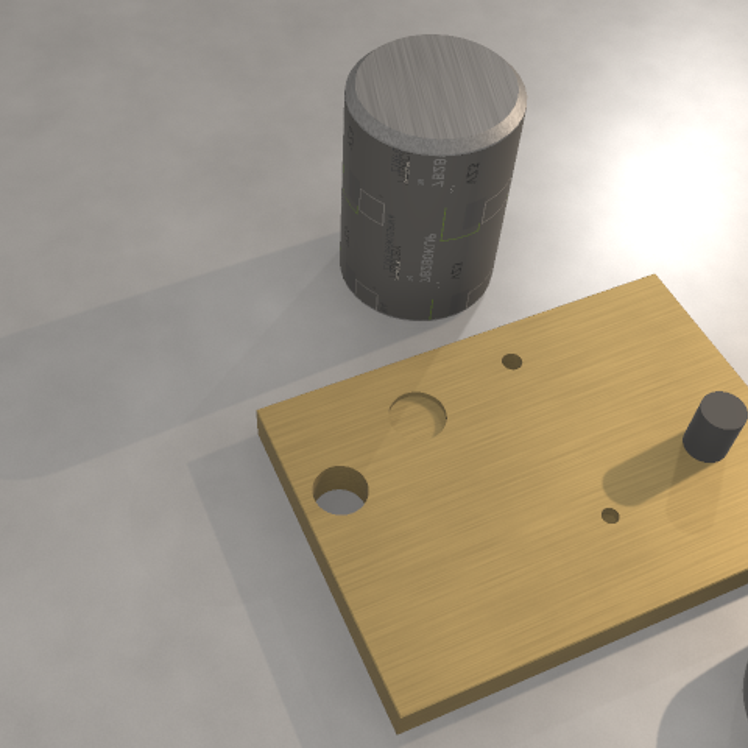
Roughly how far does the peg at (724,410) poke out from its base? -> 1.0 in
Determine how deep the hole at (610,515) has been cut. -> 0.2 in
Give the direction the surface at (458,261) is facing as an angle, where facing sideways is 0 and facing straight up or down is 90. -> 0 deg
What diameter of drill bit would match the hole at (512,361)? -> 0.3 in
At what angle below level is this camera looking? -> 54 deg
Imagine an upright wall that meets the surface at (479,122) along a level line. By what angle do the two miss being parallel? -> 90 deg
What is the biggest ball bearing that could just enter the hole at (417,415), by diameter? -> 1.0 in
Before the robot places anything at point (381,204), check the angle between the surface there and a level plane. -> 90 deg
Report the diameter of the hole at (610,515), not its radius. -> 0.3 in
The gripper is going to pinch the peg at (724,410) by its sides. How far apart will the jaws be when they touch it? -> 0.7 in
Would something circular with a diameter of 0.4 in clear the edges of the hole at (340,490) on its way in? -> yes
